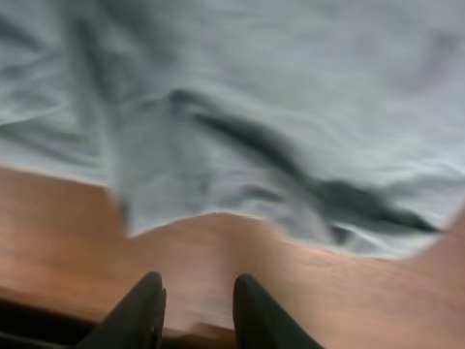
distance gripper fingertips→the T-shirt at (278, 97)? Roughly is fine. Reply in plain English. -> Something like 10 centimetres.
